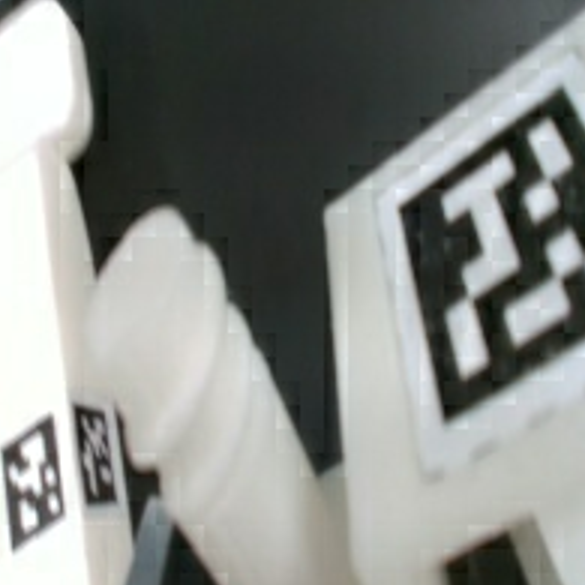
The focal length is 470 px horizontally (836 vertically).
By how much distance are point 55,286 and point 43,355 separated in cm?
1.4

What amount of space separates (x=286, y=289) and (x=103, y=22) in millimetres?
107

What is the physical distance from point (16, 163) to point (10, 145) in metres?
0.012

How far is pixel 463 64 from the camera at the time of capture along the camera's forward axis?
178 mm

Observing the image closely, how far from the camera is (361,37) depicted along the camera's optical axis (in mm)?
187

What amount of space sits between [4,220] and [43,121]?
0.084ft

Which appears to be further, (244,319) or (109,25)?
(109,25)

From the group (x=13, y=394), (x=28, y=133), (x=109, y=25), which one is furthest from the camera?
(x=109, y=25)

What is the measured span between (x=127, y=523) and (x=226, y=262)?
0.213 ft

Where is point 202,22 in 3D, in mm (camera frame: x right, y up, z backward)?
(-38, 64, -200)

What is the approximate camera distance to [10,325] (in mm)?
165

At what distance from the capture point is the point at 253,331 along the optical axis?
7.09 inches

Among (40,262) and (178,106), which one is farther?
(178,106)

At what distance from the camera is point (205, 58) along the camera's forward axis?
7.77 inches

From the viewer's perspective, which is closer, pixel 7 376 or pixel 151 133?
pixel 7 376

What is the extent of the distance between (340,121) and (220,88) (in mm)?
50

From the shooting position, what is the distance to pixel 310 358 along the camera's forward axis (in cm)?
17.5

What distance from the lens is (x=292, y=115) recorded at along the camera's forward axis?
0.616ft

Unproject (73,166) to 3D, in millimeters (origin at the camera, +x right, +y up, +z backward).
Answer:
(-92, 30, -202)

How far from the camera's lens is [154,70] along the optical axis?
0.659 ft

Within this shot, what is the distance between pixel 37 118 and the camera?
0.598 ft

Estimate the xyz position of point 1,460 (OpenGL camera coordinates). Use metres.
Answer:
(-0.095, -0.031, -0.159)

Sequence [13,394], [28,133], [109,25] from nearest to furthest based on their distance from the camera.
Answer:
1. [13,394]
2. [28,133]
3. [109,25]
